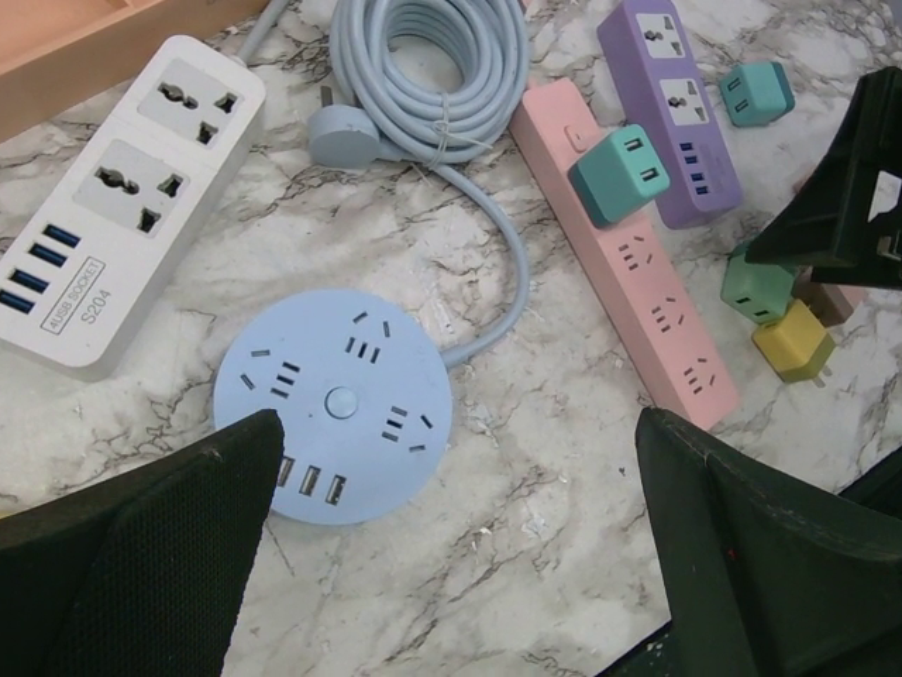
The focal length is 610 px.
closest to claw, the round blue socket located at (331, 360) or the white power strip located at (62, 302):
The round blue socket.
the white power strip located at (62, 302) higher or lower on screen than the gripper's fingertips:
Higher.
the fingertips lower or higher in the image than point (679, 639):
Higher.
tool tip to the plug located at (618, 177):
8.7 inches.
